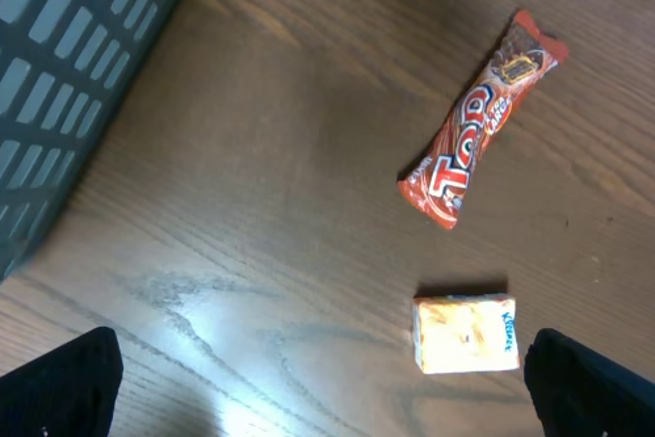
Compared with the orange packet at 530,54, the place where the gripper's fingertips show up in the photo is lower.
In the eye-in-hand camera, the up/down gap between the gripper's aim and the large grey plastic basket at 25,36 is 57 mm up.
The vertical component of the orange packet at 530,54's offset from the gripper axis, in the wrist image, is 31 mm up.
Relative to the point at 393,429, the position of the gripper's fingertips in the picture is higher.
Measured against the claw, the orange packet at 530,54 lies right.
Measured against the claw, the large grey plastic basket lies left.
